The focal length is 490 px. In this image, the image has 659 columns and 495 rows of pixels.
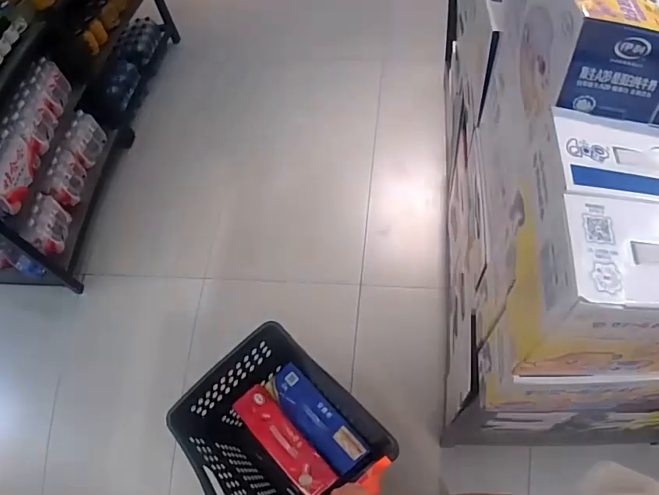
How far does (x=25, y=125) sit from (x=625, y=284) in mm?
1870

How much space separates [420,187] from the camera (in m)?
1.86

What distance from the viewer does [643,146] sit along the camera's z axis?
356 mm

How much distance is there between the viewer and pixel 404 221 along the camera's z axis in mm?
1847

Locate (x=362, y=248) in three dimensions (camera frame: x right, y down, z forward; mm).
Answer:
(123, 4, 1789)

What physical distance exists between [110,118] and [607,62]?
86.10 inches

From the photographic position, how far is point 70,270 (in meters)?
1.84

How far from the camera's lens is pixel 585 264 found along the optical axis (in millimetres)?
308

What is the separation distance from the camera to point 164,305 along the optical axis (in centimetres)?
174.8

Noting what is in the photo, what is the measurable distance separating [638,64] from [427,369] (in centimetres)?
135.4

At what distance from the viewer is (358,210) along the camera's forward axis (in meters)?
1.88

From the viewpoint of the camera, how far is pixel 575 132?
1.189 ft

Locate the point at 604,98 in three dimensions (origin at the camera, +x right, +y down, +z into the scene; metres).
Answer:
(0.235, -0.138, 0.360)

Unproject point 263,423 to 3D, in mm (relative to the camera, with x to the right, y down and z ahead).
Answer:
(-178, 452, 1190)

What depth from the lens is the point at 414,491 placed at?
4.118 feet
